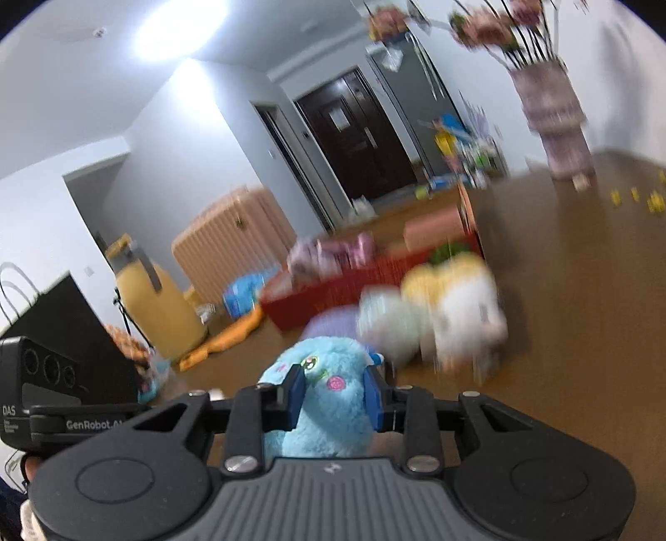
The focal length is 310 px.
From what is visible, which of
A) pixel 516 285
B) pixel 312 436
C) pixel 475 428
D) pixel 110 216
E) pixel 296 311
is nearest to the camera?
pixel 475 428

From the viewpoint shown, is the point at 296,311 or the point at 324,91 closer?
the point at 296,311

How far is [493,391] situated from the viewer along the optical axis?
21.2 centimetres

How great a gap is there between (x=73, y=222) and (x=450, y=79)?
365.2 cm

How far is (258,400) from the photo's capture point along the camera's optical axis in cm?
8.8

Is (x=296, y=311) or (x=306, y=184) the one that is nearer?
(x=296, y=311)

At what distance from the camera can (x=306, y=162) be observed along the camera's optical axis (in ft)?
13.255

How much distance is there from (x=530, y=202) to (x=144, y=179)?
3876mm

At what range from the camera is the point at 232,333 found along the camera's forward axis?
603mm

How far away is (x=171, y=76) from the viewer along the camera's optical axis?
2289mm

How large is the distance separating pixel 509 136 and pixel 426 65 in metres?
1.594

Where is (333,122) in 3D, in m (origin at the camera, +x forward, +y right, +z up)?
(4.276, -0.016, 2.765)

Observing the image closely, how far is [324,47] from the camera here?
338.4cm

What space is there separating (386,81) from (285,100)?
7.523 ft

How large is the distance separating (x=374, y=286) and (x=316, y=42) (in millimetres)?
4714

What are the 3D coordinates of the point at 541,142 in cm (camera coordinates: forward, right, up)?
(96.0, 87.0, 66.3)

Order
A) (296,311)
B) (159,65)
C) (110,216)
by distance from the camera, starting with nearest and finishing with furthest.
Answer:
(296,311), (159,65), (110,216)

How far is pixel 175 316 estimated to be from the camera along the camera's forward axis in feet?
2.130

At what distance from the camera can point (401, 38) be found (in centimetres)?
216.0

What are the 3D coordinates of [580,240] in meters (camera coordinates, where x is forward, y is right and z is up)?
(0.292, 0.307, 0.075)

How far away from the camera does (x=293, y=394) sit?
0.108 m

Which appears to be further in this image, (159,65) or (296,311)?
(159,65)

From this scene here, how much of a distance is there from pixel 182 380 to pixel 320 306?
13.65 inches
